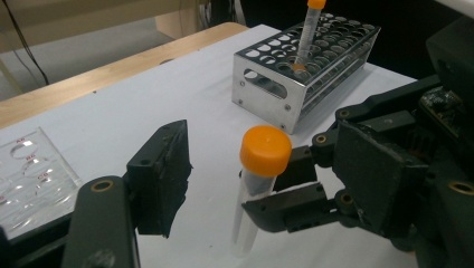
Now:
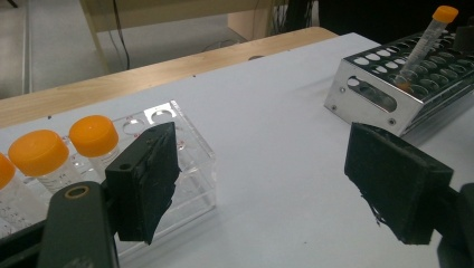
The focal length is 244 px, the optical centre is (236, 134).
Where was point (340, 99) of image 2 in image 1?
[243, 93]
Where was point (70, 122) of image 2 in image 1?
out of view
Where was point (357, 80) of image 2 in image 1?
[255, 72]
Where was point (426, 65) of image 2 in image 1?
[311, 49]
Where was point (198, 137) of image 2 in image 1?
[67, 165]
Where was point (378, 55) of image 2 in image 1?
[269, 45]
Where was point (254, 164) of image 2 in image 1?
hidden
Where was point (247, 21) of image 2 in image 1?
[175, 23]
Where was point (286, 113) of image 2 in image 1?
[194, 115]
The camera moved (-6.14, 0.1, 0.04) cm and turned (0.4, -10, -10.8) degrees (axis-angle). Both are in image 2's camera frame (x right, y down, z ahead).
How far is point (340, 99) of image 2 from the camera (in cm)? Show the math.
Same point in image 1: (243, 93)
Lens distortion: small
Corrected for the turn = (243, 93) rotated by (-0.4, 10, 10.8) degrees = (294, 100)
Shift in x = 294 − 340 = -46 px
Pixels from centre = 294 − 236 = 58 px
Depth = (focal length × move right − pixels from centre × move ahead) / shift = (244 × (-6.14) − 58 × 0.04) / (-46) = (-1498.16 − 2.32) / (-46) = -1500.48 / (-46) = 32.6 cm
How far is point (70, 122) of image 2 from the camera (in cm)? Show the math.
Same point in image 1: out of view, so can't triangulate
Depth by eye ≈ 29.6 cm
